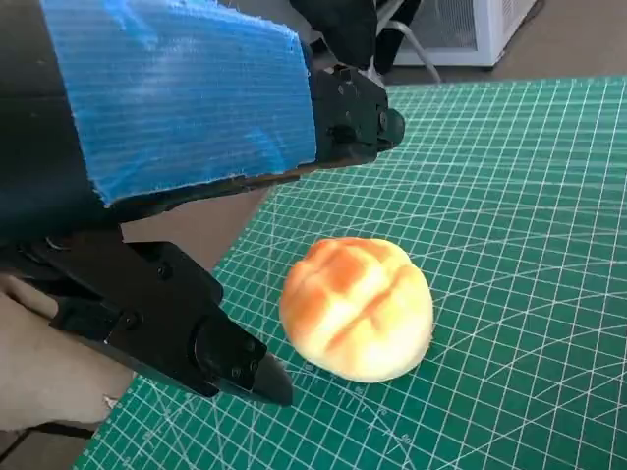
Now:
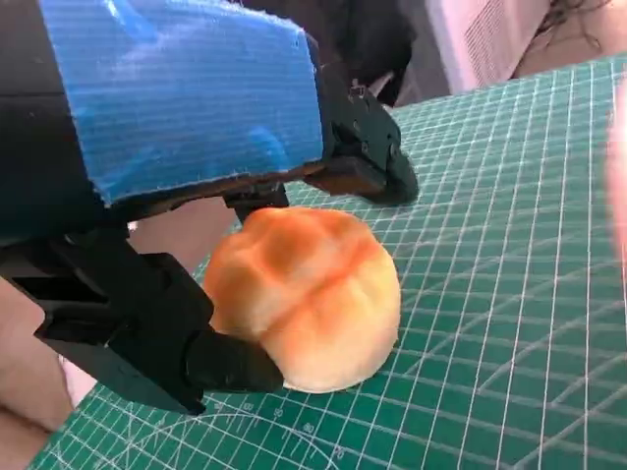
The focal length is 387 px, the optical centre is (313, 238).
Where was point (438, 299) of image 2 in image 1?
[461, 302]
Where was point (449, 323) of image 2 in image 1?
[469, 324]
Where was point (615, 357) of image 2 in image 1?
[583, 370]
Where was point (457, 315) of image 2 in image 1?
[476, 318]
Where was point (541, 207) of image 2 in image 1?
[553, 234]
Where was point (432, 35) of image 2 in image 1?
out of view
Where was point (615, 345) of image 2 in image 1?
[585, 362]
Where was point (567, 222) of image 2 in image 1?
[570, 253]
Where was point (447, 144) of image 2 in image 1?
[479, 144]
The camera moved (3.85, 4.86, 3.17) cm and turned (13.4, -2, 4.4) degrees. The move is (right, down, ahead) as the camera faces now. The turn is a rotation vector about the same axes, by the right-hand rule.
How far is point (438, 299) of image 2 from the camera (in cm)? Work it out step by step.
Match in image 1: (461, 302)
Lens distortion: small
Corrected for the turn = (461, 302) rotated by (-13.4, 2, -4.4) degrees = (496, 389)
Disparity in y = 389 - 299 = 90 px
Pixels from centre = 389 - 238 = 151 px
Depth = (focal length · move down - pixels from centre · move ahead) / disparity = (387 · 4.86 - 151 · 3.17) / 90 = (1880.82 - 478.67) / 90 = 1402.15 / 90 = 15.6 cm
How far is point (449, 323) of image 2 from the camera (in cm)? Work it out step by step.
Match in image 1: (469, 324)
Lens distortion: small
Corrected for the turn = (469, 324) rotated by (-13.4, 2, -4.4) degrees = (509, 414)
Disparity in y = 414 - 323 = 91 px
Pixels from centre = 414 - 238 = 176 px
Depth = (focal length · move down - pixels from centre · move ahead) / disparity = (387 · 4.86 - 176 · 3.17) / 91 = (1880.82 - 557.92) / 91 = 1322.9 / 91 = 14.5 cm
